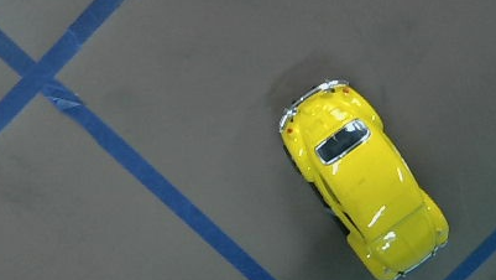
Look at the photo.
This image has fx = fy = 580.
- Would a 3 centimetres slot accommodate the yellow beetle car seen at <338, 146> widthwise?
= no
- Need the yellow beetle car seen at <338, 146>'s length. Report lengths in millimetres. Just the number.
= 101
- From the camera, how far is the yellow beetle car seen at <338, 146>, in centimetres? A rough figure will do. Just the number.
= 27
